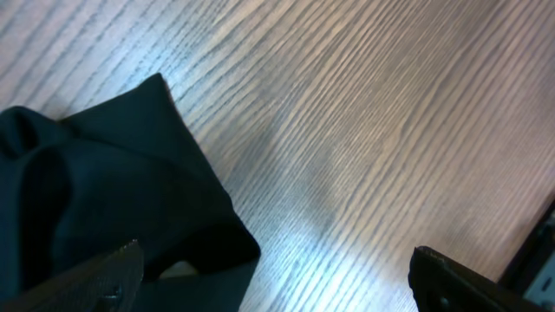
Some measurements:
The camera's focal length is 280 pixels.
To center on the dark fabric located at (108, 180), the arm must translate left.
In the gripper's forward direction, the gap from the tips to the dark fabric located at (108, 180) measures 81 mm.
